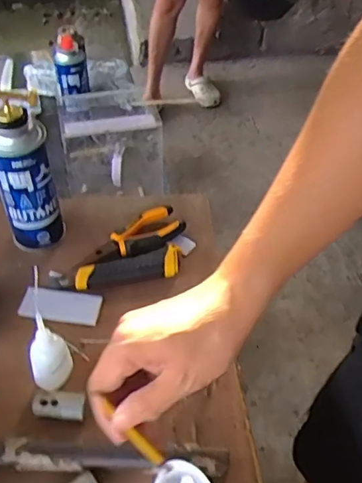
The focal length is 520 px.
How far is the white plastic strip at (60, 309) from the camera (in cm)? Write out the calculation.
Edges: (21, 301), (100, 311)
Physical span ≈ 9.3 cm
Span in the image = √((100 - 21)² + (311 - 301)²) = 80 px
Depth = focal length · physical span / span in the image = 520 · 9.3 / 80 = 60.5 cm
